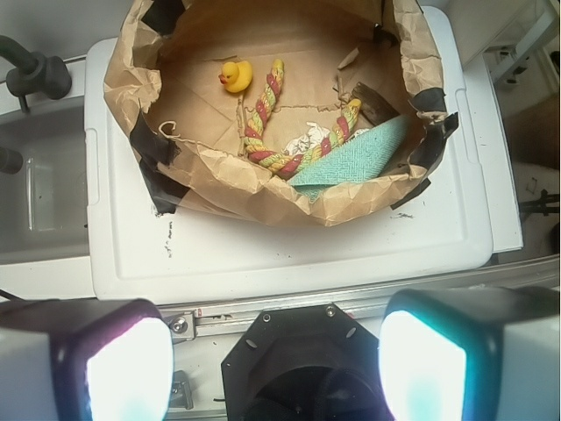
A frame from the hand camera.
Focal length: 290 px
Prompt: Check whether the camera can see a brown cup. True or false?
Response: false

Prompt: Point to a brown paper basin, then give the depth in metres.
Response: (229, 180), 0.188m

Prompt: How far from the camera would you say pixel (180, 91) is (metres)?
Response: about 0.323m

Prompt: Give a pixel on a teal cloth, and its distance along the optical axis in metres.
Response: (351, 158), 0.255m

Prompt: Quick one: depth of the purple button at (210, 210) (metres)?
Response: purple button not found

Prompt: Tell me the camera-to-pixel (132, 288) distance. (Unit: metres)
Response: about 0.308m

